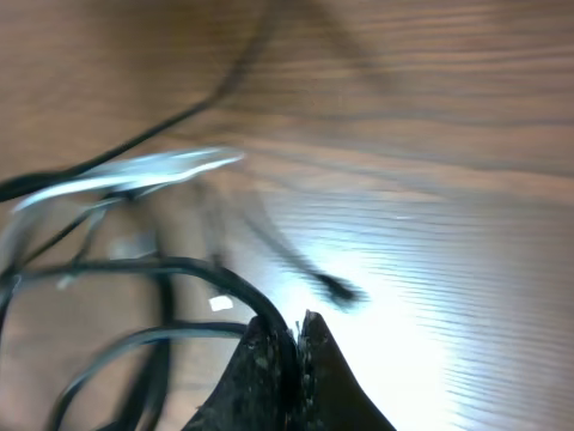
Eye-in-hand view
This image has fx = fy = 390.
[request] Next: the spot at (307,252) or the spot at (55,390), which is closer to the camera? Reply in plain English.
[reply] Looking at the spot at (307,252) and the spot at (55,390), what sits nearer the lens is the spot at (307,252).
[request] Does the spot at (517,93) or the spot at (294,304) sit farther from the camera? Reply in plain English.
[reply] Between the spot at (517,93) and the spot at (294,304), the greater distance from the camera belongs to the spot at (294,304).
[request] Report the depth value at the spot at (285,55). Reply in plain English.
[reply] Along the camera's viewing axis, the spot at (285,55) is 10.3 in out.
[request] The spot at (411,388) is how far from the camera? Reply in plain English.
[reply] The estimated depth of the spot at (411,388) from the camera is 11.2 in.
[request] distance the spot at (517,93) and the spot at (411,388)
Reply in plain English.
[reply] The direct distance between the spot at (517,93) and the spot at (411,388) works out to 8.2 in.
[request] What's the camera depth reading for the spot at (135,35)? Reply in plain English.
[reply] The spot at (135,35) sits 11.7 in from the camera.
